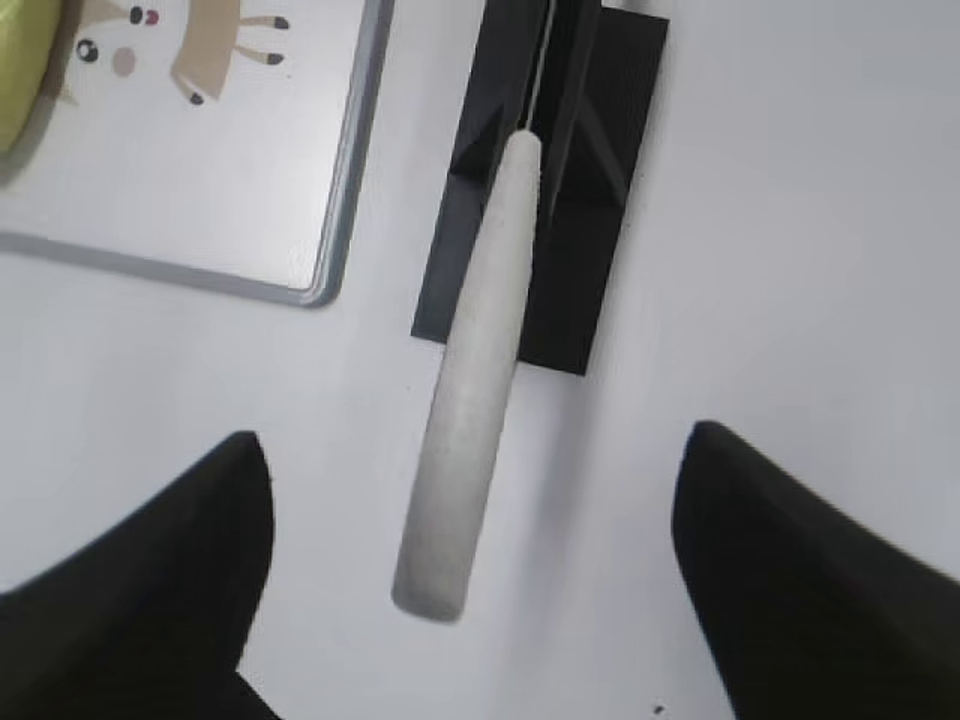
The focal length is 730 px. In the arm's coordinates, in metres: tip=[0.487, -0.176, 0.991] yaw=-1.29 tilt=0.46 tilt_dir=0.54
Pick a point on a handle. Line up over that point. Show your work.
Handle: at (473, 407)
Where the gripper would land: (503, 436)
Gap right in the image ≈ -0.007 m
Gap up in the image ≈ 0.007 m
Image right, in the arm's axes = (cos(yaw), sin(yaw)) = (cos(-1.29), sin(-1.29)) = (0.277, -0.961)
Image up, in the arm's axes = (-sin(yaw), cos(yaw)) = (0.961, 0.277)
Move = gap right * image right + gap up * image up = -0.007 * (0.277, -0.961) + 0.007 * (0.961, 0.277) = (0.005, 0.009) m
Target = tip + move = (0.487, -0.176) + (0.005, 0.009) = (0.492, -0.167) m
Distance to move = sqrt(0.005^2 + 0.009^2) = 0.010 m
Lined up to begin with (within 0.02 m)? 0.010 < 0.02, so yes
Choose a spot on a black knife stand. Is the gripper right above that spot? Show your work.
Black knife stand: at (546, 195)
Where the gripper would land: (503, 436)
Gap right in the image ≈ 0.011 m
Gap up in the image ≈ 0.063 m
Image right, in the arm's axes = (cos(yaw), sin(yaw)) = (cos(-1.29), sin(-1.29)) = (0.277, -0.961)
Image up, in the arm's axes = (-sin(yaw), cos(yaw)) = (0.961, 0.277)
Move = gap right * image right + gap up * image up = 0.011 * (0.277, -0.961) + 0.063 * (0.961, 0.277) = (0.064, 0.007) m
Target = tip + move = (0.487, -0.176) + (0.064, 0.007) = (0.551, -0.169) m
Distance to move = sqrt(0.064^2 + 0.007^2) = 0.064 m
Lined up (within 0.02 m)? 0.064 >= 0.02, so no
